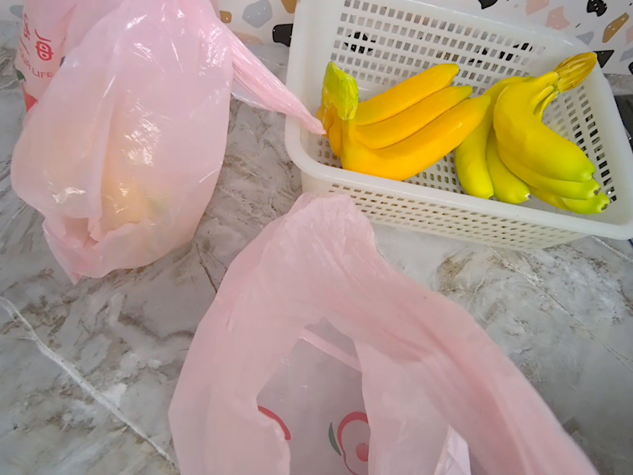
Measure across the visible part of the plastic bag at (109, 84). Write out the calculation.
Physical size ≈ 16.3 cm
Edge pixels: (15, 147), (217, 14)
Size in the image = √((217 - 15)² + (147 - 14)²) = 242 px
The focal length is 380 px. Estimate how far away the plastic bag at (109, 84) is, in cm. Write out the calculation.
Distance = focal length · physical size / size in the image = 380 · 16.3 / 242 = 25.6 cm
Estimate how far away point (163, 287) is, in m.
0.36
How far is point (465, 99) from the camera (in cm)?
43.7
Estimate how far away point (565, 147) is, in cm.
35.4
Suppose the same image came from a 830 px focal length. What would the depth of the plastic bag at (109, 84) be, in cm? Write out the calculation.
Distance = focal length · physical size / size in the image = 830 · 16.3 / 242 = 55.9 cm
